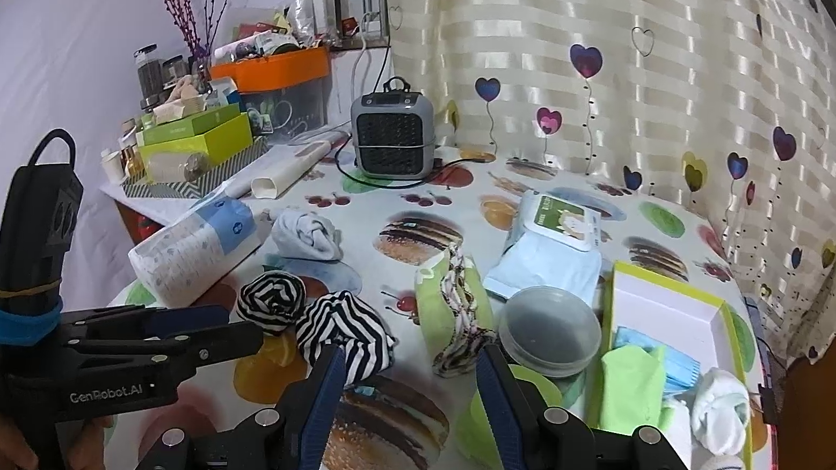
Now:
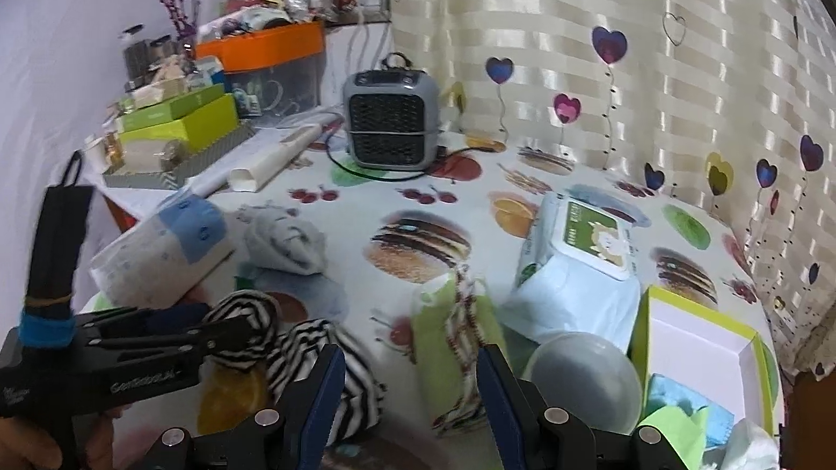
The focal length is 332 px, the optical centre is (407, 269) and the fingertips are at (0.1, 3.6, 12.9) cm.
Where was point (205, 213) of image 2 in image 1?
[238, 211]
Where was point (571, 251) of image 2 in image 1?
[539, 230]
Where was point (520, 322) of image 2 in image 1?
[500, 287]
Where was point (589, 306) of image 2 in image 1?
[557, 272]
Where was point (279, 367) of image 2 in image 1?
[306, 329]
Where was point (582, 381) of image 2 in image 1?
[547, 321]
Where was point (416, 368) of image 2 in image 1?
[419, 327]
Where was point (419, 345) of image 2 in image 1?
[421, 309]
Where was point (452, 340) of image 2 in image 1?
[446, 296]
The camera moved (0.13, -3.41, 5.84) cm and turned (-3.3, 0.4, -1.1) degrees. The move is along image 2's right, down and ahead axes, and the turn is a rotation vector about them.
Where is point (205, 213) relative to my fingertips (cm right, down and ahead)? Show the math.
Match in image 1: (238, 211)
Lens distortion: too large to triangulate
Depth by eye ≈ 26.5 cm
Right of the camera ≈ -18.9 cm
Down from the camera ≈ -5.3 cm
Offset = (right, down, depth) - fingertips = (-18.9, -5.3, 26.5) - (0.1, 3.6, 12.9) = (-19.0, -8.9, 13.6) cm
Between the fingers? no
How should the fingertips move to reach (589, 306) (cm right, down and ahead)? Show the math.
Match in image 1: (557, 272)
Lens distortion: too large to triangulate
Depth by eye ≈ 18.9 cm
Right of the camera ≈ 11.7 cm
Down from the camera ≈ 2.4 cm
Offset = (right, down, depth) - fingertips = (11.7, 2.4, 18.9) - (0.1, 3.6, 12.9) = (11.6, -1.2, 6.0) cm
Between the fingers? no
